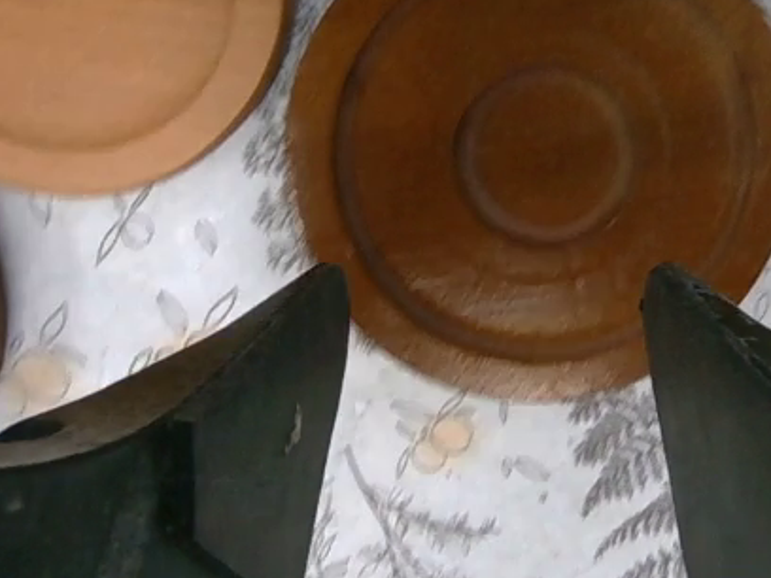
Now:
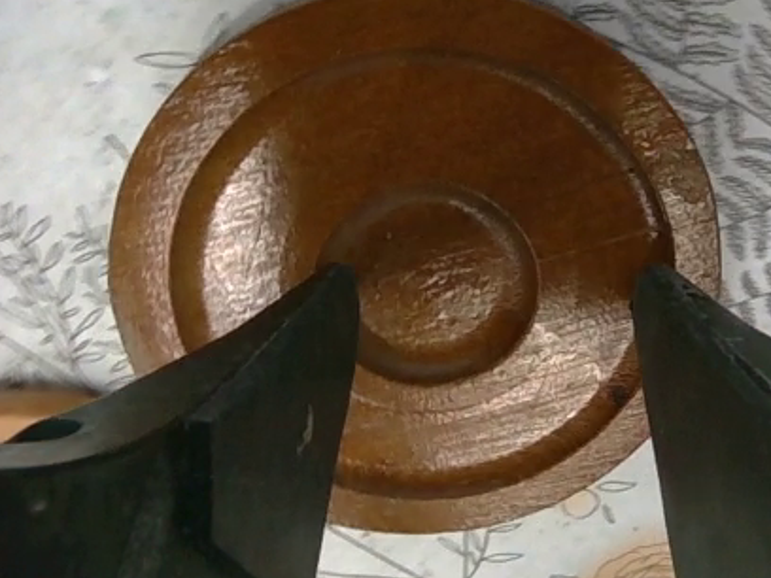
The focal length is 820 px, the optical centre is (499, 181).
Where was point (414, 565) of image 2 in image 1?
out of view
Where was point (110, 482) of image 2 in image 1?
on the gripper
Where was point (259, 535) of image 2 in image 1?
on the gripper
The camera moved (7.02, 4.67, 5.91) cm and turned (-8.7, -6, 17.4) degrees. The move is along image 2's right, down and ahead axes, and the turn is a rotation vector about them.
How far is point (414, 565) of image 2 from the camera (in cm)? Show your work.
Same point in image 1: out of view, so can't triangulate
Depth ~ 18.3 cm
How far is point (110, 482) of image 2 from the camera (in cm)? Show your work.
Same point in image 1: it moves with the camera, so can't triangulate
Depth ~ 5.8 cm
